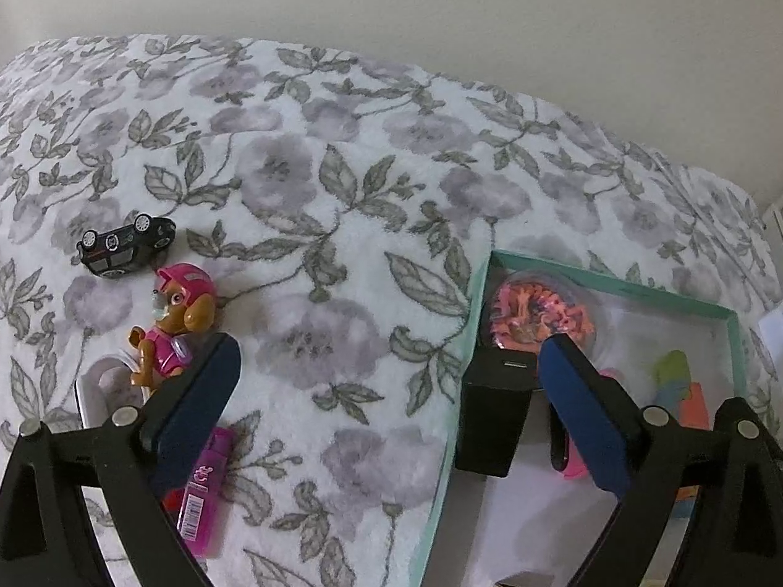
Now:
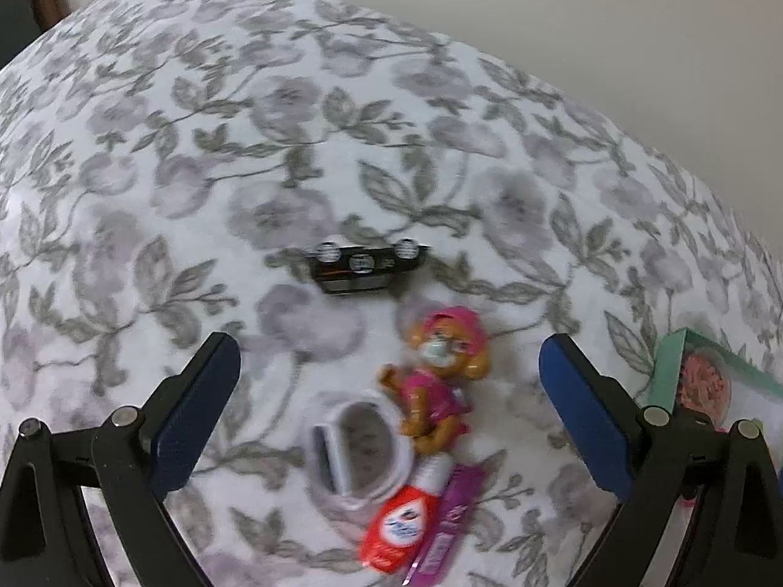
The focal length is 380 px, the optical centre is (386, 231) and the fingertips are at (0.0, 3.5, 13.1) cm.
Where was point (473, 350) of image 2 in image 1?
[187, 301]
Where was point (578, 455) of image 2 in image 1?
[357, 419]
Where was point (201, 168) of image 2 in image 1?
[40, 201]
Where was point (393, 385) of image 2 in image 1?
[140, 345]
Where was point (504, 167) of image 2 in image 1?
[268, 136]
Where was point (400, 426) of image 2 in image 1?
[134, 378]
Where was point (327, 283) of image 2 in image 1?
[92, 265]
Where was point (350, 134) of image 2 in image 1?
[143, 145]
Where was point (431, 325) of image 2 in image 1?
[162, 287]
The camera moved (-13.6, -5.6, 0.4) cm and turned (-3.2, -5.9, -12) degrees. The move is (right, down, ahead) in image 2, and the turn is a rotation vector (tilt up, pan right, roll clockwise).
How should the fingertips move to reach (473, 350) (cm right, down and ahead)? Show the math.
Same point in image 1: (187, 301)
Lens distortion: too large to triangulate
Estimated depth ~ 18.7 cm
Right of the camera ~ 4.5 cm
Down from the camera ~ 6.2 cm
From the fingertips = (right, down, depth) - fingertips = (4.5, 6.2, 18.7) - (0.0, 3.5, 13.1) = (4.5, 2.7, 5.6) cm
Between the fingers? no
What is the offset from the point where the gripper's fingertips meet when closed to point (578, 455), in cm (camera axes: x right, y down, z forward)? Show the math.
Same point in image 1: (357, 419)
Lens distortion: too large to triangulate
Estimated depth ~ 18.6 cm
Right of the camera ~ 12.0 cm
Down from the camera ~ 14.1 cm
From the fingertips = (right, down, depth) - fingertips = (12.0, 14.1, 18.6) - (0.0, 3.5, 13.1) = (12.0, 10.6, 5.5) cm
Between the fingers? no
